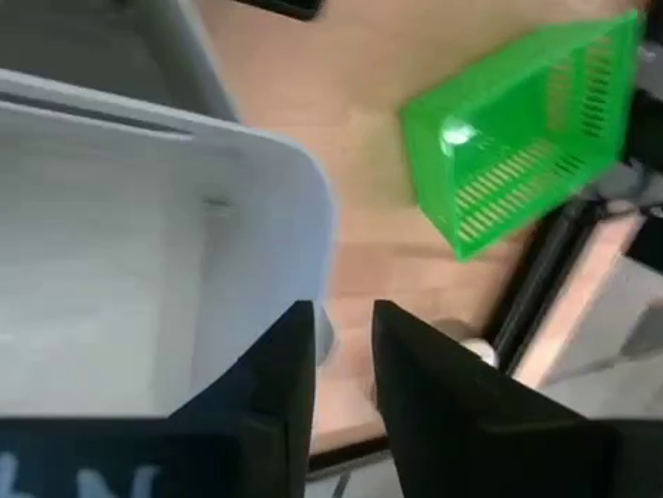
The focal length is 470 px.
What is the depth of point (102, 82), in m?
0.215
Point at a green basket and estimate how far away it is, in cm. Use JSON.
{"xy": [515, 129], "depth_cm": 35.7}
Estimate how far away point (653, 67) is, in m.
0.367
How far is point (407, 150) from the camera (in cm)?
32.4
